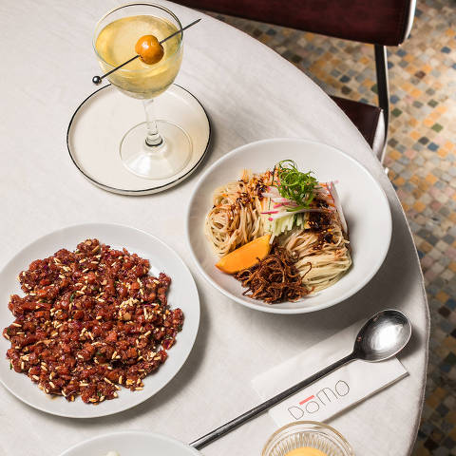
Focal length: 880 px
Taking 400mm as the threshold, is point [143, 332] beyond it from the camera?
Yes.

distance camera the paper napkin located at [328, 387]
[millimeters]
771mm.

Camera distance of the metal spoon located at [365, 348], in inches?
30.9in.

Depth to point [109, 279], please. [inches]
31.4in.

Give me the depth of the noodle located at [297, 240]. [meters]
0.812m.

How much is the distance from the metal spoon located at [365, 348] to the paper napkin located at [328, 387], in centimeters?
4.9cm.

